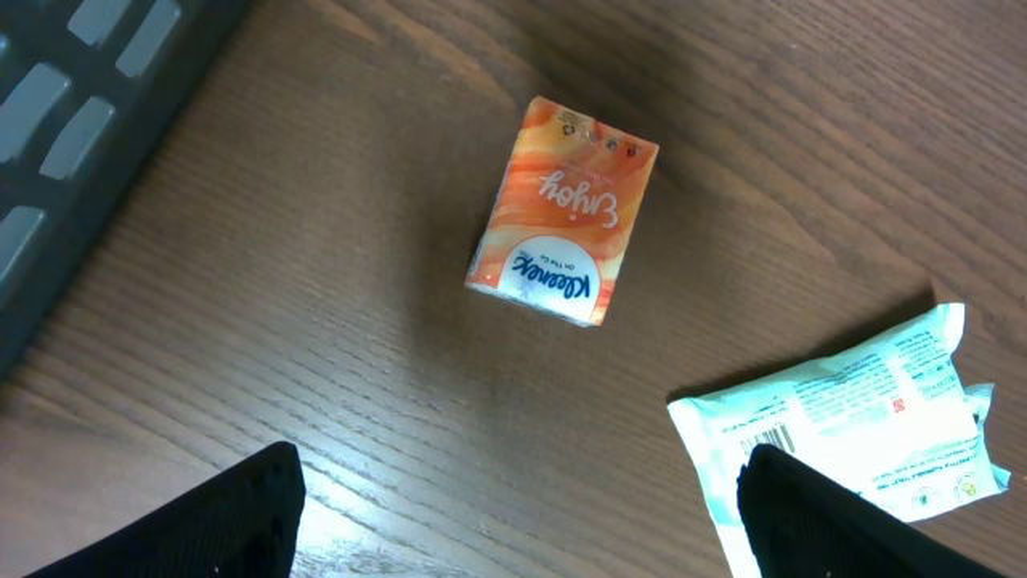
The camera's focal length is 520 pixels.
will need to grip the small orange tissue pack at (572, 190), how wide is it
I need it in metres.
About 0.051 metres.

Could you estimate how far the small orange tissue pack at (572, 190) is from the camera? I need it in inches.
About 7.6 inches.

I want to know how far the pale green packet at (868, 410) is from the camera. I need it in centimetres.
About 20.9 centimetres.

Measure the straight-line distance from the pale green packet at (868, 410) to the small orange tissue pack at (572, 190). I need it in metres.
About 0.150 metres.

